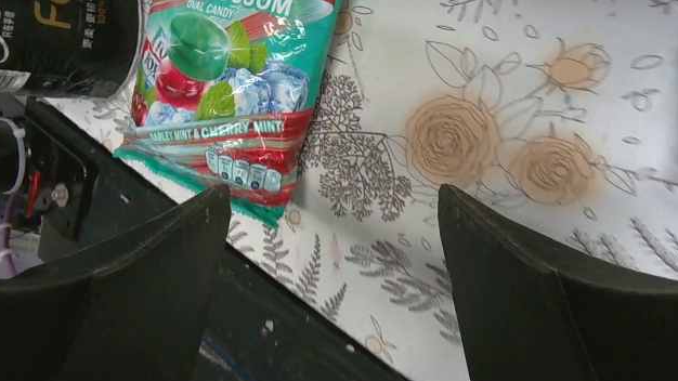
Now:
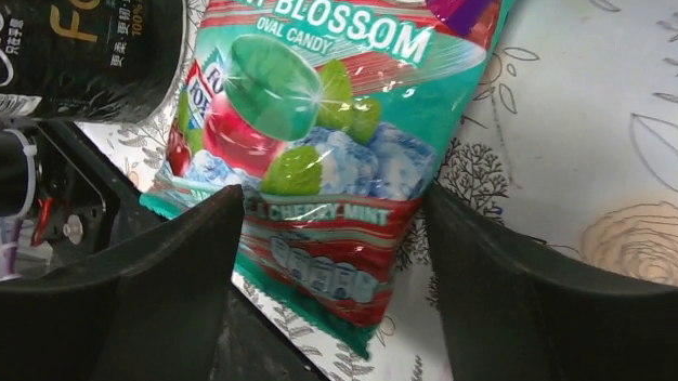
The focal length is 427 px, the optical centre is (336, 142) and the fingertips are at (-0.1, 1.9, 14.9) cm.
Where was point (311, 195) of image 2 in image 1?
[229, 117]
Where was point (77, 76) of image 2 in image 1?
[57, 56]
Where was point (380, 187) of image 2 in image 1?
[274, 105]
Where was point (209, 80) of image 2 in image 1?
[157, 50]
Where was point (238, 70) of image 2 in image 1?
[176, 39]
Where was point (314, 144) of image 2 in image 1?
[227, 80]
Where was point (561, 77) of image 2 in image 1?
[386, 22]
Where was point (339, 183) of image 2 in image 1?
[247, 106]
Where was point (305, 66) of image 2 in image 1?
[219, 28]
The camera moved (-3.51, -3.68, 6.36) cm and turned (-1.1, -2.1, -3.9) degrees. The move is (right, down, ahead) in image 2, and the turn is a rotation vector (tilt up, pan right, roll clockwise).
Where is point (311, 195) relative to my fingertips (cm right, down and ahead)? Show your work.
In image 1: (229, 117)
Lens distortion: small
Corrected for the turn = (229, 117) rotated by (1.1, 2.1, 3.9) degrees = (248, 102)
Shift in y = 102 − 195 = -93 px
Pixels from centre = 102 − 142 = -40 px
Depth = (focal length × move down − pixels from centre × move ahead) ÷ shift = (427 × (-3.68) − (-40) × 6.36) ÷ (-93) = (-1571.36 − (-254.4)) ÷ (-93) = -1316.96 ÷ (-93) = 14.2 cm
Right of the camera = (x − centre x) × depth ÷ focal length = (311 − 336) × 14.2 ÷ 427 = -0.8 cm
Down from the camera = (y − centre y) × depth ÷ focal length = (195 − 142) × 14.2 ÷ 427 = 1.8 cm
Offset = (right, down, depth) − fingertips = (-0.8, 1.8, 14.2) − (-0.1, 1.9, 14.9) = (-0.7, -0.1, -0.7) cm
Is that point where the fingertips would close? yes
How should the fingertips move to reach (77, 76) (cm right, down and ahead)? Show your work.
In image 1: (57, 56)
Lens distortion: small
Corrected for the turn = (57, 56) rotated by (1.1, 2.1, 3.9) degrees = (84, 32)
Shift in y = 32 − 76 = -44 px
Pixels from centre = 32 − 142 = -110 px
Depth = (focal length × move down − pixels from centre × move ahead) ÷ shift = (427 × (-3.68) − (-110) × 6.36) ÷ (-44) = (-1571.36 − (-699.6)) ÷ (-44) = -871.76 ÷ (-44) = 19.8 cm
Right of the camera ≈ -12.2 cm
Down from the camera ≈ -3.1 cm
Offset = (right, down, depth) − fingertips = (-12.2, -3.1, 19.8) − (-0.1, 1.9, 14.9) = (-12.1, -5.0, 4.9) cm
Is that point where the fingertips would close? no
